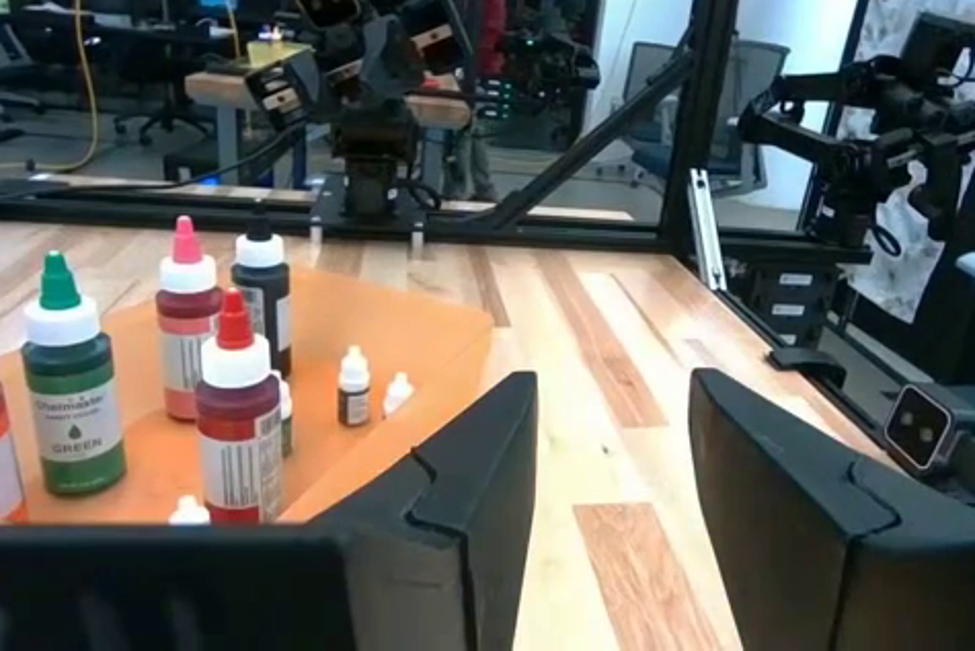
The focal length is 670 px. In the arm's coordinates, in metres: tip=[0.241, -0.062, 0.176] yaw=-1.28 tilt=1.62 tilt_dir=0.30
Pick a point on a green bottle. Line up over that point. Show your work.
Green bottle: pixel (68, 343)
Where the gripper would land: below the image
Offset right in the image ~ -0.225 m
Offset up in the image ~ 0.180 m
Image right, in the arm's axes = (cos(yaw), sin(yaw)) = (cos(-1.28), sin(-1.28)) = (0.287, -0.958)
Image up, in the arm's axes = (-sin(yaw), cos(yaw)) = (0.958, 0.287)
Move = offset right * image right + offset up * image up = -0.225 * (0.287, -0.958) + 0.180 * (0.958, 0.287) = (0.108, 0.267) m
Target = tip + move = (0.241, -0.062) + (0.108, 0.267) = (0.349, 0.205) m
Distance to move = sqrt(0.108**2 + 0.267**2) = 0.288 m
Lined up already (within 0.02 m)? 0.288 >= 0.02, so no
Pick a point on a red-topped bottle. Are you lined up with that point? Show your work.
Red-topped bottle: pixel (237, 395)
Where the gripper would land: below the image
Offset right in the image ~ -0.137 m
Offset up in the image ~ 0.157 m
Image right, in the arm's axes = (cos(yaw), sin(yaw)) = (cos(-1.28), sin(-1.28)) = (0.287, -0.958)
Image up, in the arm's axes = (-sin(yaw), cos(yaw)) = (0.958, 0.287)
Move = offset right * image right + offset up * image up = -0.137 * (0.287, -0.958) + 0.157 * (0.958, 0.287) = (0.111, 0.176) m
Target = tip + move = (0.241, -0.062) + (0.111, 0.176) = (0.352, 0.114) m
Distance to move = sqrt(0.111**2 + 0.176**2) = 0.208 m
Lined up (within 0.02 m)? 0.208 >= 0.02, so no
